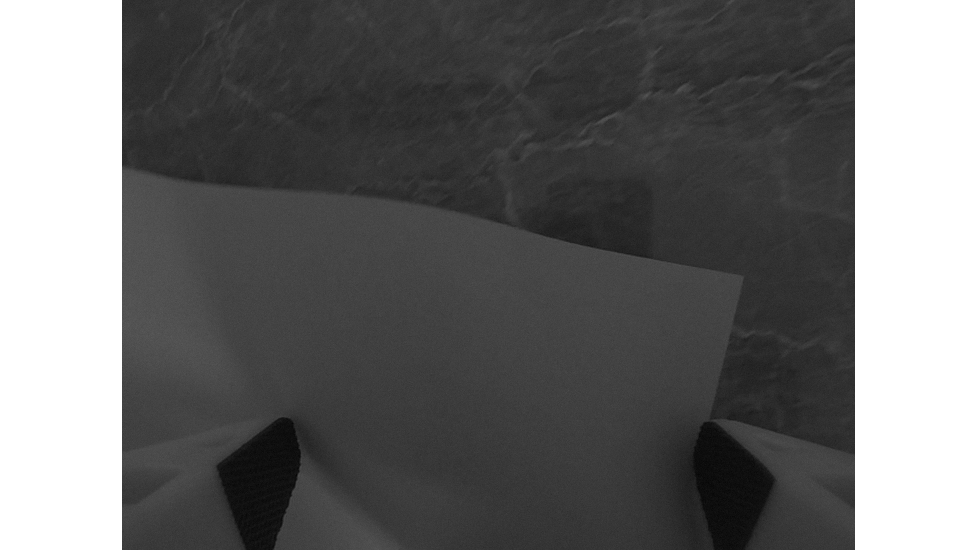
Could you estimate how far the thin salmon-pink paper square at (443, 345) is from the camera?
10.1 centimetres
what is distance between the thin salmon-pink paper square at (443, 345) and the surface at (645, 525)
5.9 centimetres
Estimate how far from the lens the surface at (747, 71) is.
8.6 centimetres
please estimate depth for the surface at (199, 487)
6.5 centimetres
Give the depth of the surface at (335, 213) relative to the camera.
10.4 centimetres
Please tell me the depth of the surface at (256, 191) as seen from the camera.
10.7 centimetres
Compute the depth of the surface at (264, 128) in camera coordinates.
10.6 centimetres
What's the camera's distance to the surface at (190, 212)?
11.1 centimetres
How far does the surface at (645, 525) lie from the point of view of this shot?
9.6 centimetres
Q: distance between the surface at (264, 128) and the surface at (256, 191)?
1.5 centimetres
